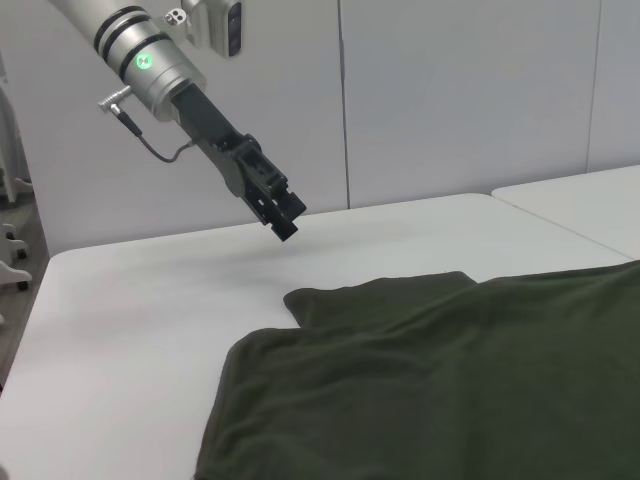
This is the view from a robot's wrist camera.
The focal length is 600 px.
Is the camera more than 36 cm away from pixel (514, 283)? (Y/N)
Y.
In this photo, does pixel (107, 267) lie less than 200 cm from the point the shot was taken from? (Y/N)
Y.
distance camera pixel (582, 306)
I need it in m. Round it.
It's roughly 0.52 m from the lens.
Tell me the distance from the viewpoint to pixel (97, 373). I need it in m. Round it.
The camera is 0.48 m from pixel (97, 373).
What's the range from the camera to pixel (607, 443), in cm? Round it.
Pixel (607, 443) sits about 36 cm away.
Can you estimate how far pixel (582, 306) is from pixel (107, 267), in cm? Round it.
Just about 51 cm.
